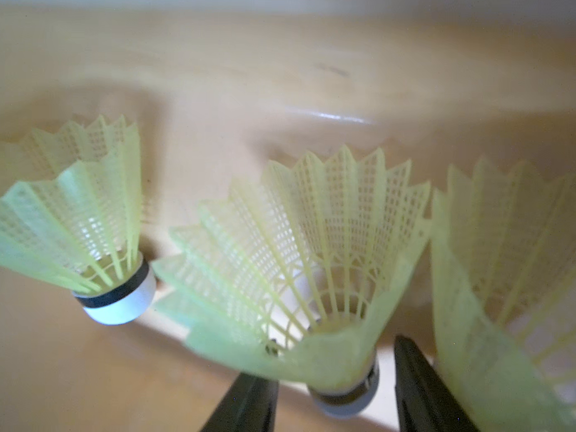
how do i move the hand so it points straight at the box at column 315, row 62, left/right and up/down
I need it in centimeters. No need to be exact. left: 0 centimetres, up: 8 centimetres
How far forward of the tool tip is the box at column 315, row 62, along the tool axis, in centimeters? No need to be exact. 3 centimetres
